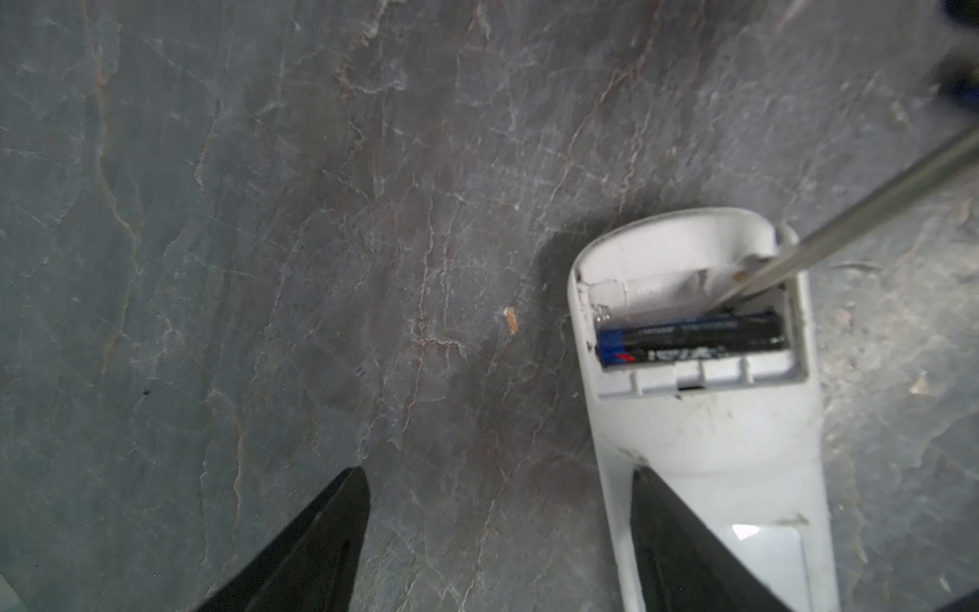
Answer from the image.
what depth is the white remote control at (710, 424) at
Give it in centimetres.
Close to 8.6 cm.

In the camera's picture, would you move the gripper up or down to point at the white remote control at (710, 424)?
Up.

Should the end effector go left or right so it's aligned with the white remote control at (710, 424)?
Looks like right.

